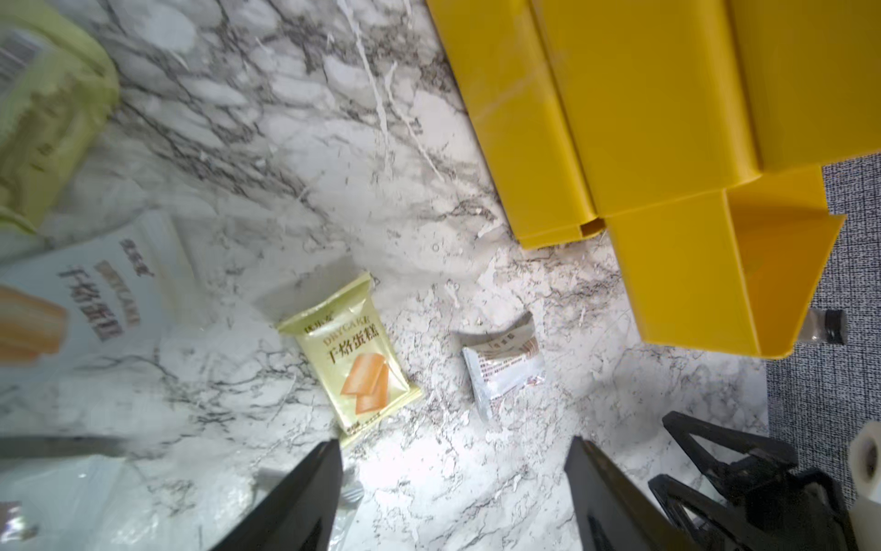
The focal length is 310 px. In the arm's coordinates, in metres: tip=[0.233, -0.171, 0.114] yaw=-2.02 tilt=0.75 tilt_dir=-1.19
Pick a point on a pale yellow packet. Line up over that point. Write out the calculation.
Pale yellow packet: pixel (356, 368)
Going straight down, the gripper lands at: (364, 386)
Gap right in the image ≈ -0.005 m
Gap up in the image ≈ 0.010 m
Image right, in the arm's axes = (cos(yaw), sin(yaw)) = (cos(-2.02), sin(-2.02)) = (-0.434, -0.901)
Image up, in the arm's axes = (-sin(yaw), cos(yaw)) = (0.901, -0.434)
Move = gap right · image right + gap up · image up = -0.005 · (-0.434, -0.901) + 0.010 · (0.901, -0.434) = (0.011, 0.000) m
New position = tip + move = (0.233, -0.171) + (0.011, 0.000) = (0.244, -0.171) m
Length of the move = √(0.011² + 0.000²) = 0.011 m
Lined up before the move (within 0.02 m)? 0.011 < 0.02, so yes
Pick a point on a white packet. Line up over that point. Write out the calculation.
White packet: pixel (503, 368)
Going straight down, the gripper lands at: (364, 386)
Gap right in the image ≈ 0.092 m
Gap up in the image ≈ 0.001 m
Image right, in the arm's axes = (cos(yaw), sin(yaw)) = (cos(-2.02), sin(-2.02)) = (-0.434, -0.901)
Image up, in the arm's axes = (-sin(yaw), cos(yaw)) = (0.901, -0.434)
Move = gap right · image right + gap up · image up = 0.092 · (-0.434, -0.901) + 0.001 · (0.901, -0.434) = (-0.039, -0.083) m
New position = tip + move = (0.233, -0.171) + (-0.039, -0.083) = (0.194, -0.254) m
Length of the move = √((-0.039)² + (-0.083)²) = 0.092 m
Lined up before the move (within 0.02 m)? 0.092 ≥ 0.02, so no
